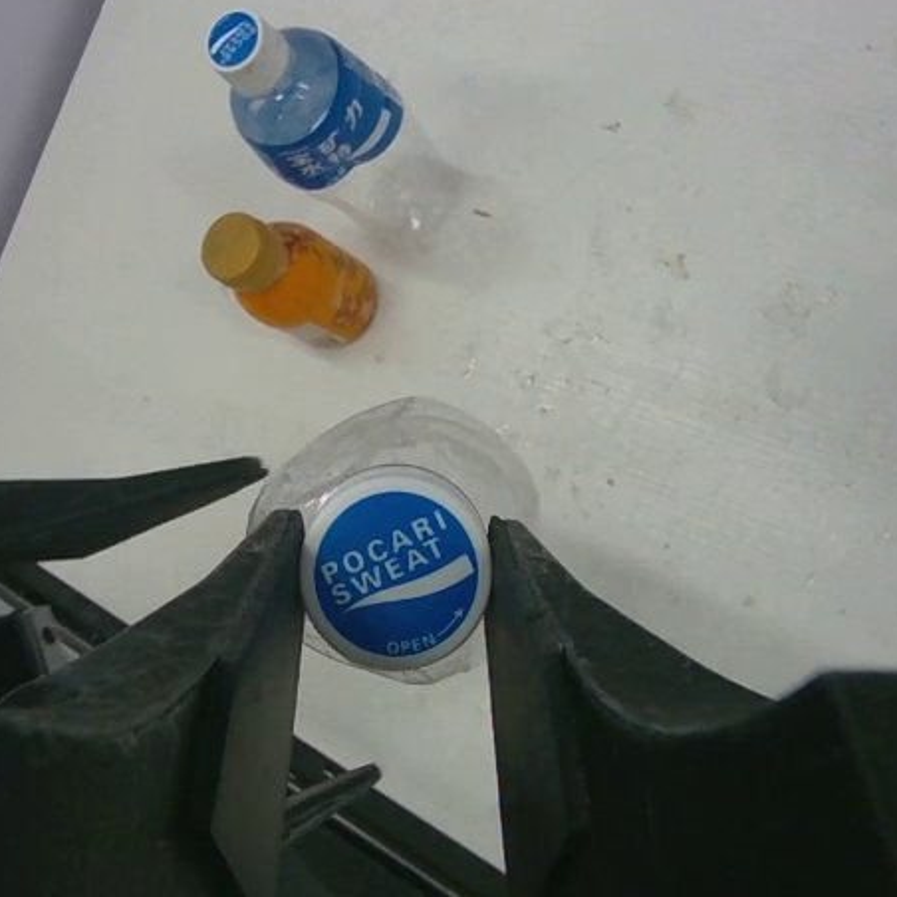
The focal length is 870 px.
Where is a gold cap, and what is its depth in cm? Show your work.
Pixel: (245, 256)
Opposite edges: (205, 234), (282, 272)
Apparent size = sqrt((282 - 205)^2 + (272 - 234)^2) = 86 px
Real size: about 4.6 cm
Distance = focal length * real size / apparent size = 870 * 4.6 / 86 = 46.5 cm
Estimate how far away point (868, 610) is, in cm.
42.4
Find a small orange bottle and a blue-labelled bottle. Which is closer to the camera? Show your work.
Small orange bottle: at (296, 276), depth: about 48.6 cm
Blue-labelled bottle: at (326, 124), depth: about 40.5 cm
Comparison: 40.5 < 48.6
Answer: blue-labelled bottle
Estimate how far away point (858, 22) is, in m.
0.466
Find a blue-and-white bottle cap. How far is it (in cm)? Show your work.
Pixel: (395, 564)
Opposite edges: (395, 467), (395, 669)
Apparent size = 669 - 467 = 202 px
Real size: about 3.1 cm
Distance = focal length * real size / apparent size = 870 * 3.1 / 202 = 13.4 cm
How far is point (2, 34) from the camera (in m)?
0.658
